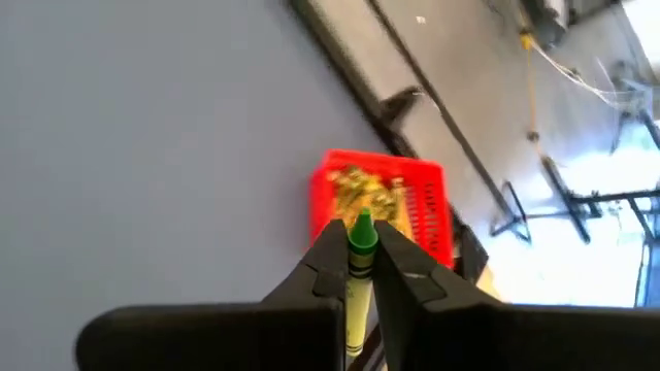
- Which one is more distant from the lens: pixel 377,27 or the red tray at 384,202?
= pixel 377,27
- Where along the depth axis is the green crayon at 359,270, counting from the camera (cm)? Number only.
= 9.3
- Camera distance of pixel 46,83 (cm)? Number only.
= 23.9
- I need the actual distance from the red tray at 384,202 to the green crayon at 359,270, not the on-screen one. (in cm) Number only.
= 26.9
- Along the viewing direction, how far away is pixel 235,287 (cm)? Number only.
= 28.4
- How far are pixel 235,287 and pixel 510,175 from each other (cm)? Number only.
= 215.8
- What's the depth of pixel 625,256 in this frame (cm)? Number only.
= 265.3
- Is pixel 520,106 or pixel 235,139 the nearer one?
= pixel 235,139
